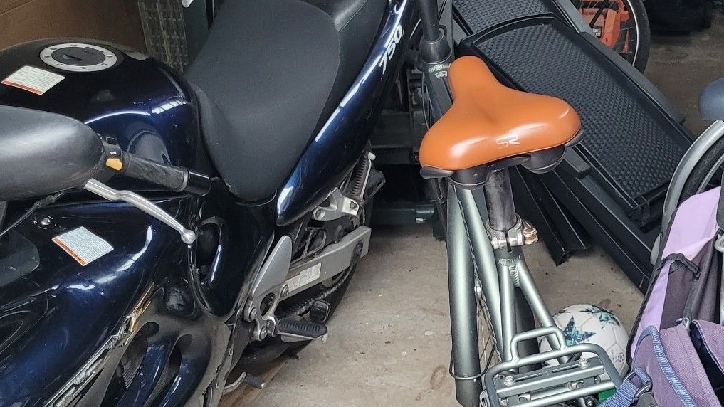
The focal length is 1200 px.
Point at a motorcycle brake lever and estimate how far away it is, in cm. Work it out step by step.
Location: (140, 208)
Edges: (87, 181), (196, 236)
Apparent size = √((196 − 87)² + (236 − 181)²) = 122 px
True size ≈ 12.9 cm
Distance from the camera = focal length × true size / apparent size = 1200 × 12.9 / 122 = 126.9 cm
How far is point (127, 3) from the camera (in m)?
2.835
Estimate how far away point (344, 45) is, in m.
1.711
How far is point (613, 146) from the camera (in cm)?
223.3
